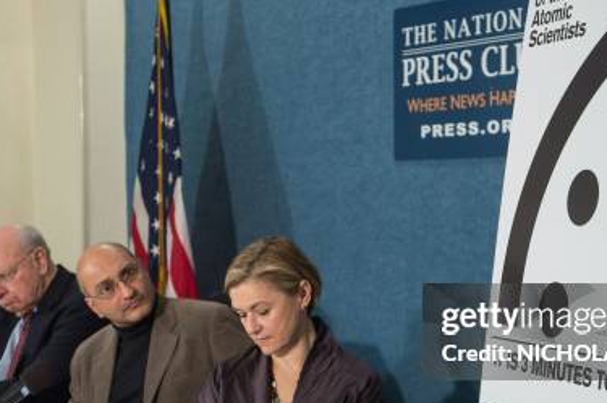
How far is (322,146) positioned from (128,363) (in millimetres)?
1286

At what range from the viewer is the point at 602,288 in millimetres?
2539

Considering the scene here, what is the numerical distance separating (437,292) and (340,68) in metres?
0.99

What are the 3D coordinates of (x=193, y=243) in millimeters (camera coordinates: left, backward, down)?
(510, -5294, 195)

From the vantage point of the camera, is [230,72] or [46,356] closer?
[46,356]

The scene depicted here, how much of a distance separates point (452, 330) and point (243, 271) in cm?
114

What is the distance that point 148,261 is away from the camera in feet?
16.2

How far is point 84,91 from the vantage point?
5946mm

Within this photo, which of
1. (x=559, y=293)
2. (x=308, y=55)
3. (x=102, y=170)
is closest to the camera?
(x=559, y=293)

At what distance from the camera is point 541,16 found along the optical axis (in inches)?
114

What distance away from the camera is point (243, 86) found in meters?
4.91

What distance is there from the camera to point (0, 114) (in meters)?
6.49

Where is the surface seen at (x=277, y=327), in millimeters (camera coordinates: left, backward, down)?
(64, -2831, 314)

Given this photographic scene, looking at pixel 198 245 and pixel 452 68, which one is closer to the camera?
pixel 452 68

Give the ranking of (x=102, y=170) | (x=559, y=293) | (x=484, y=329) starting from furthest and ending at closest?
(x=102, y=170), (x=484, y=329), (x=559, y=293)

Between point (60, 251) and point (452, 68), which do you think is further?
point (60, 251)

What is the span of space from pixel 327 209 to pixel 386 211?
37 centimetres

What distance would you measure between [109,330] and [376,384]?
44.1 inches

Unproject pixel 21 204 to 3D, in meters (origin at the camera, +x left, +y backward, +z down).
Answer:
(1.61, -6.57, 0.02)

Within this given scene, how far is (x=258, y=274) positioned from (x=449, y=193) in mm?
1120

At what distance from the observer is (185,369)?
3482 millimetres

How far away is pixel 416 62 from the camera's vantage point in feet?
12.9

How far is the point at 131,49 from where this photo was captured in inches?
226
